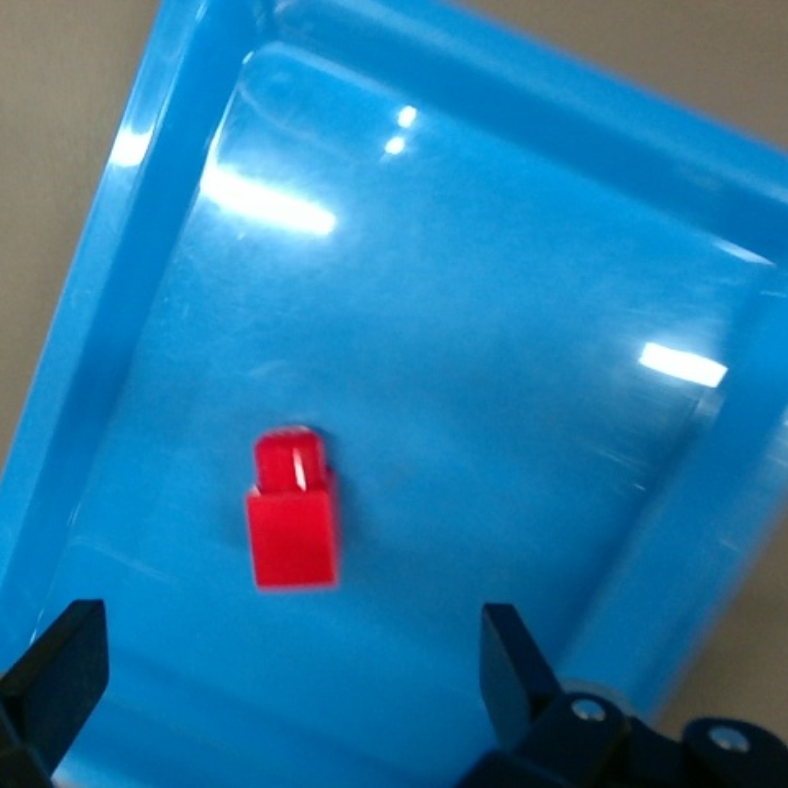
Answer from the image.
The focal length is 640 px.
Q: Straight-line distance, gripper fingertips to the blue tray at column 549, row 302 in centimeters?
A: 15.5 cm.
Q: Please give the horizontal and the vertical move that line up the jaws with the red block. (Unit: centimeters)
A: Left by 0.4 cm, then up by 2.2 cm.
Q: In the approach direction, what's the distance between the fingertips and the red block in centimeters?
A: 6.6 cm.
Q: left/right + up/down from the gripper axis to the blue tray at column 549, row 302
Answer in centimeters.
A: Right by 9.2 cm, then up by 9.2 cm.
